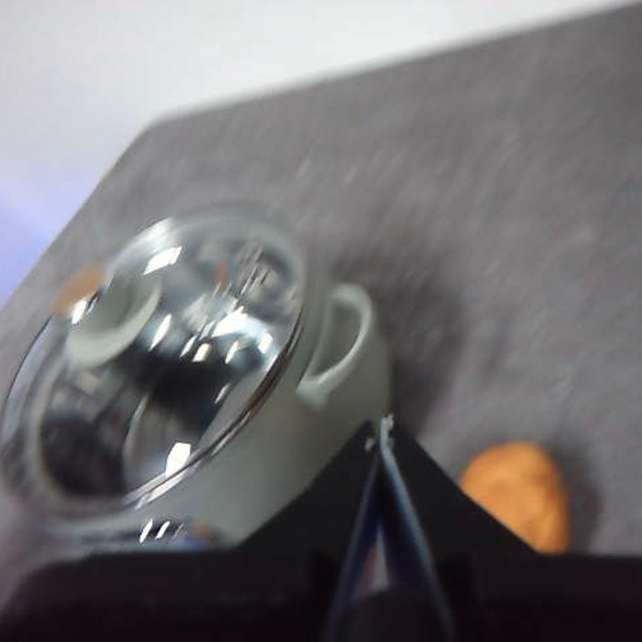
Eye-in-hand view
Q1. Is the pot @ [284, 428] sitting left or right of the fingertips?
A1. left

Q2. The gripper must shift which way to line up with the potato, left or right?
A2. right

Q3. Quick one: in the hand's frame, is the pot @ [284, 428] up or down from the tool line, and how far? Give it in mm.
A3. 104 down

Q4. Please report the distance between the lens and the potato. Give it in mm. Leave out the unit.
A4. 319

